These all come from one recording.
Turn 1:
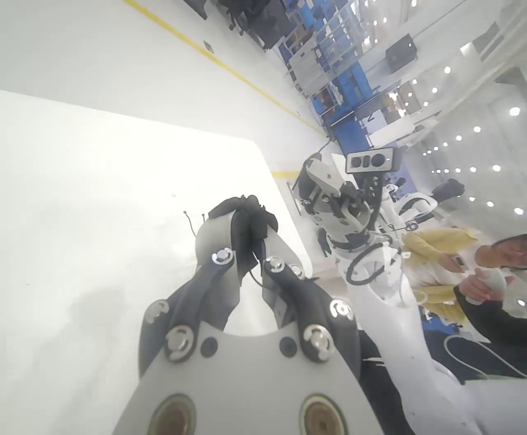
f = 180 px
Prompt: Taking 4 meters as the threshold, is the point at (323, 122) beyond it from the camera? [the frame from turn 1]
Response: Yes

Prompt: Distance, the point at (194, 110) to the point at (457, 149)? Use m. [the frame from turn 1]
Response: 8.84 meters

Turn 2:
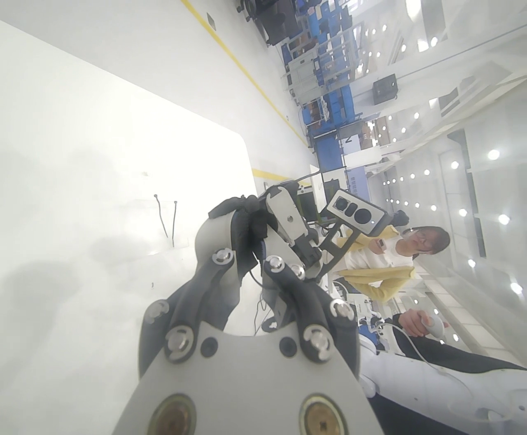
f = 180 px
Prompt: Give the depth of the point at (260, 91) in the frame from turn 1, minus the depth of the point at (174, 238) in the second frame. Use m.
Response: 2.53 meters

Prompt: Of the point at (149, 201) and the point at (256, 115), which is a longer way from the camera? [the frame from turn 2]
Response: The point at (256, 115)

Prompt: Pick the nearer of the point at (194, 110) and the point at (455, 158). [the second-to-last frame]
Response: The point at (194, 110)

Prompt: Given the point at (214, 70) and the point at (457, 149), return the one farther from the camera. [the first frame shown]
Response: The point at (457, 149)

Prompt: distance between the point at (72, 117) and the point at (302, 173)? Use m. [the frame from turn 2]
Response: 4.60 meters

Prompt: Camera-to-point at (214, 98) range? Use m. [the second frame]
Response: 1.84 meters

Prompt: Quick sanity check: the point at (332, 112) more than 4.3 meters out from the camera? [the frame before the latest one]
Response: Yes

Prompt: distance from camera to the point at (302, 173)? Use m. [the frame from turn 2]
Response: 4.54 meters

